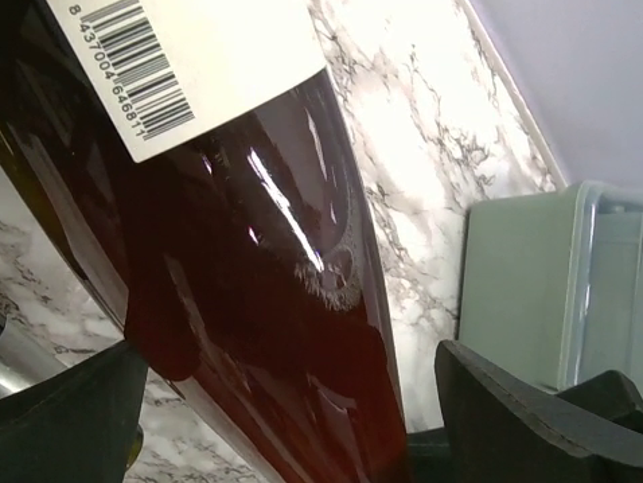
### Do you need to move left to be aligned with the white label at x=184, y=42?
Yep

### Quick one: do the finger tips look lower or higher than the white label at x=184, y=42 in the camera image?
Lower

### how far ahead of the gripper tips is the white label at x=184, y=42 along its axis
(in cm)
0.6 centimeters

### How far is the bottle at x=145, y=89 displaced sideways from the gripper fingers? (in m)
Left 0.021 meters

